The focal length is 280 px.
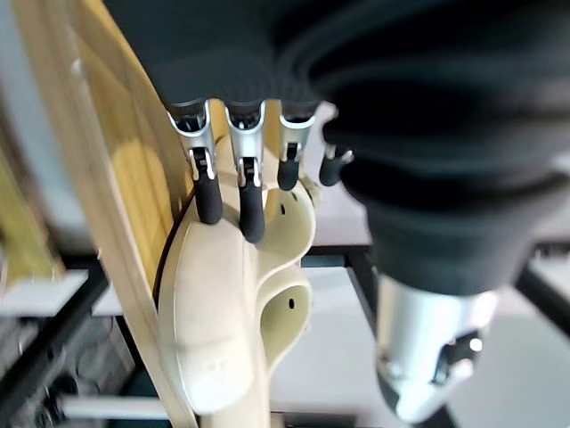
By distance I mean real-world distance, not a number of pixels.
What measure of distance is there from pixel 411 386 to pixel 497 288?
5.8 centimetres

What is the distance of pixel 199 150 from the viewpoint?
0.13 metres

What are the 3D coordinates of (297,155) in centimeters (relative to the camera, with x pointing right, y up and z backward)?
(0.3, 4.5, -16.3)

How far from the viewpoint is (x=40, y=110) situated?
284 millimetres

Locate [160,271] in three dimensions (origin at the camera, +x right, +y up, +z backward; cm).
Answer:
(-6.8, -2.0, -14.4)

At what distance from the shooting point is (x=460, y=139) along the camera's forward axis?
0.04 metres

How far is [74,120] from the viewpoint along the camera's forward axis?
79 millimetres

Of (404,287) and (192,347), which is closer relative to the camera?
(404,287)

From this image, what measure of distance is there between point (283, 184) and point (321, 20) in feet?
0.44

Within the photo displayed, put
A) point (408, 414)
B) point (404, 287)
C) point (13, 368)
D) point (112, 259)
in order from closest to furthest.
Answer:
point (404, 287), point (112, 259), point (408, 414), point (13, 368)

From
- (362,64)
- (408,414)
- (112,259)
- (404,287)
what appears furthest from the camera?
(408,414)

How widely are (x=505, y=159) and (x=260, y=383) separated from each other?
185mm

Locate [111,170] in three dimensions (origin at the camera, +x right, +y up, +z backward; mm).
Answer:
(-57, 19, -87)

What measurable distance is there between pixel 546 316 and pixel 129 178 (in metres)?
0.42

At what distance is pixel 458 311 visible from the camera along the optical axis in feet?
0.23

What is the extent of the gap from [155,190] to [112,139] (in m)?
0.04

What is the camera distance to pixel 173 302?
131 mm

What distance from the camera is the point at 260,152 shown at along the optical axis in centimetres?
13.8

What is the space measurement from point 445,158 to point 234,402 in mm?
171

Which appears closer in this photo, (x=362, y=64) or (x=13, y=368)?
(x=362, y=64)

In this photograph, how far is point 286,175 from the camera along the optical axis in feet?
0.54

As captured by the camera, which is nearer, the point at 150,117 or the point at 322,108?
the point at 150,117

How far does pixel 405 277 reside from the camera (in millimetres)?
66
